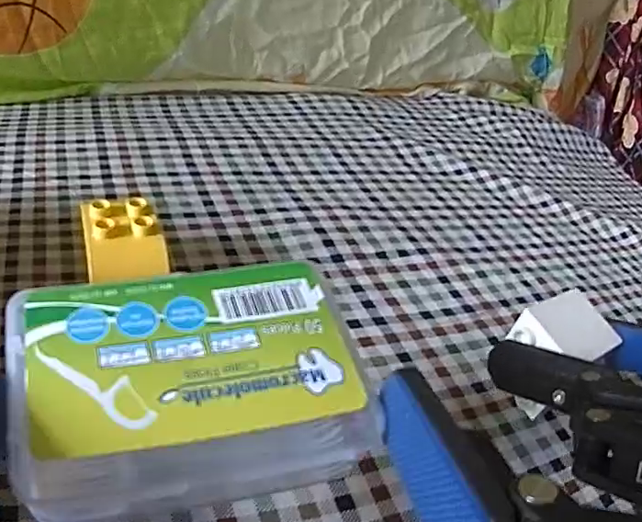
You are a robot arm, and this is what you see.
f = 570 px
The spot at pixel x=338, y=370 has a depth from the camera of 0.121 metres.
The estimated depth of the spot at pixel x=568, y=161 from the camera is 0.514 metres.
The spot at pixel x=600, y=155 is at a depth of 0.555 metres.
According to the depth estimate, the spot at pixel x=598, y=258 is 0.366 metres from the camera.
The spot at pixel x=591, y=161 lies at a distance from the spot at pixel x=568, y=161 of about 0.050 metres.
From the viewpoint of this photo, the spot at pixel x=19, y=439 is 0.091 metres away.
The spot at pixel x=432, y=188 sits 0.397 metres from the camera.
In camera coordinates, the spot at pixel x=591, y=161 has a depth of 0.541 metres.
